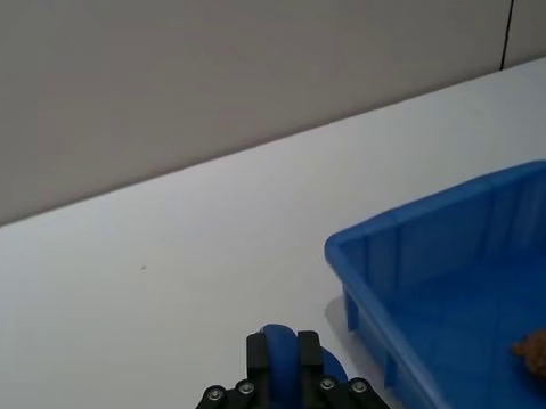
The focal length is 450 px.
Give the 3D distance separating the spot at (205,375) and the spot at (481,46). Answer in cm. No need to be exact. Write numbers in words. fifty-one centimetres
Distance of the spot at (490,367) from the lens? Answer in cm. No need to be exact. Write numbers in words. twenty-seven centimetres
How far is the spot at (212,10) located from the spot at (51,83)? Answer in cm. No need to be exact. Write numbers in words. seventeen centimetres
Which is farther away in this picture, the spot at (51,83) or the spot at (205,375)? the spot at (51,83)
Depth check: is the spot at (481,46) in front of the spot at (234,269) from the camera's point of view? no
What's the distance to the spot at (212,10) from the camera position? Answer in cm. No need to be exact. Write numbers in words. forty-two centimetres
